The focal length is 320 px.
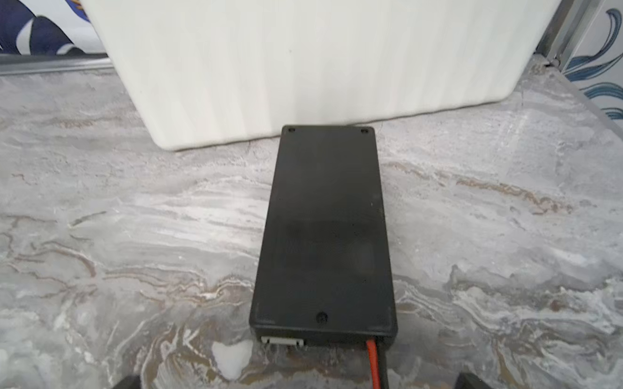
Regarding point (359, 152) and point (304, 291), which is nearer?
point (304, 291)

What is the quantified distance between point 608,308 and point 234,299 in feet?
0.669

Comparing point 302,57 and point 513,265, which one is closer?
point 513,265

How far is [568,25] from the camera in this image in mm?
348

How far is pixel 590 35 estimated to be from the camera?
34.1cm

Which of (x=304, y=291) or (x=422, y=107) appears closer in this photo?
(x=304, y=291)

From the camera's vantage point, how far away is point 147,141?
0.275 meters

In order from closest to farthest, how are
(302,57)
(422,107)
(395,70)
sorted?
1. (302,57)
2. (395,70)
3. (422,107)

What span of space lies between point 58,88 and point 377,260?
37.5 centimetres

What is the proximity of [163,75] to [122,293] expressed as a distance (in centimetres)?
13.3

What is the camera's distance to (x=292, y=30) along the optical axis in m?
0.208

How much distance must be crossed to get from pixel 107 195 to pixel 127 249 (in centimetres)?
5.6

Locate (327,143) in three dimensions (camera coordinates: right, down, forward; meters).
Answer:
(0.011, -0.034, 0.228)

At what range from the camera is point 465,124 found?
28.3cm

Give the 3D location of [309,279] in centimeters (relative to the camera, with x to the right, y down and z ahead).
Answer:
(-0.1, 4.1, 15.9)

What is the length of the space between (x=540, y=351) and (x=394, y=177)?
131mm

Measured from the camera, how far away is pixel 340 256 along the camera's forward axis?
16.9 centimetres

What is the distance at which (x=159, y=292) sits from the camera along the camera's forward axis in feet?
0.596

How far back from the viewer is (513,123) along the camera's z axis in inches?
11.06

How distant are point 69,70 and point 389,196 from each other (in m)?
0.390

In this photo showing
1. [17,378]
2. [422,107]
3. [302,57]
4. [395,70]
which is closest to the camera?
[17,378]

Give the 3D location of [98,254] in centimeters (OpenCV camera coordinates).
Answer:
(-13.8, 3.7, 19.9)

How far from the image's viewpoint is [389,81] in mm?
252
